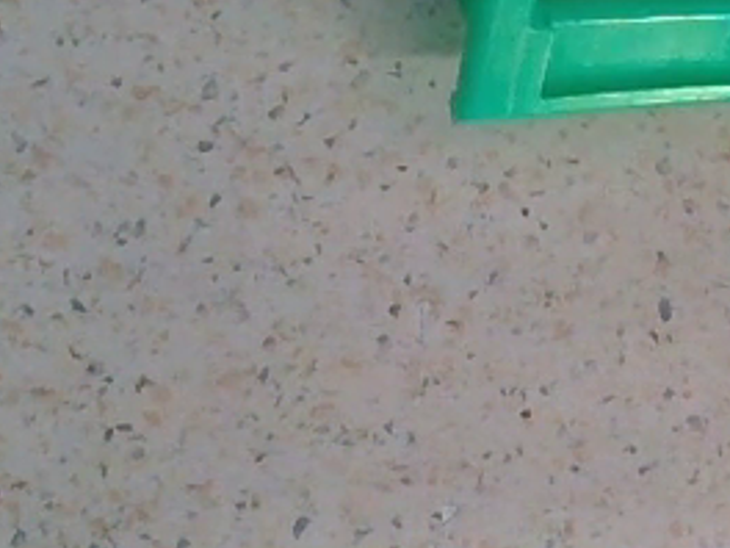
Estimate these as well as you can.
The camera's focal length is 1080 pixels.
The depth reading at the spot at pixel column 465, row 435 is 24.1 cm.
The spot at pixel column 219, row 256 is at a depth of 23.2 cm.
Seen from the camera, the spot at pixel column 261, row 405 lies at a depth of 23.4 cm.
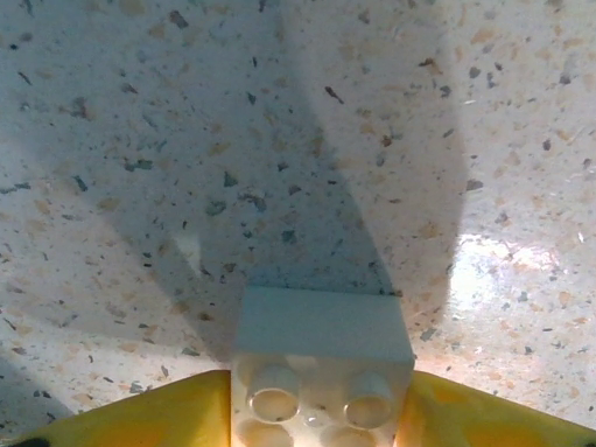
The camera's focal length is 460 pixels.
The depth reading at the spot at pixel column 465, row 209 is 8.4 cm.
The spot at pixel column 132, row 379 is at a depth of 10.6 cm.
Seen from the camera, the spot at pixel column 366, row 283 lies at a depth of 9.2 cm.
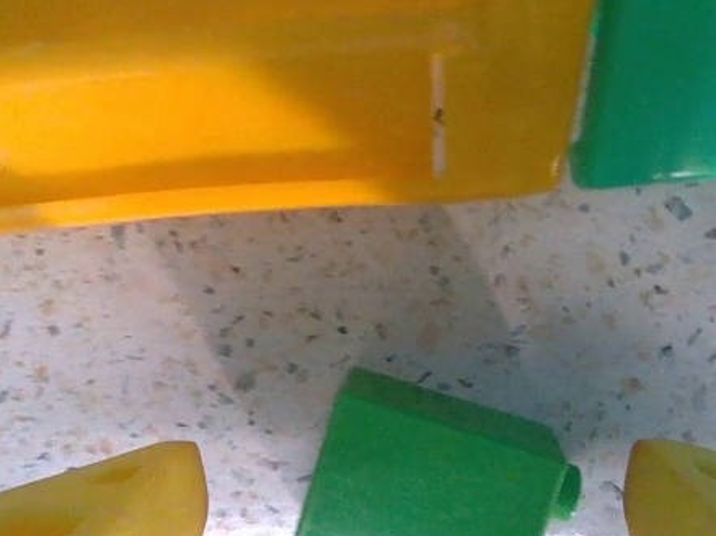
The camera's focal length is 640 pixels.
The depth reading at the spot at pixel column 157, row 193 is 8.5 cm.
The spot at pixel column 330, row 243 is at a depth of 11.6 cm.
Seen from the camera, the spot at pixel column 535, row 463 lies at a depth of 10.1 cm.
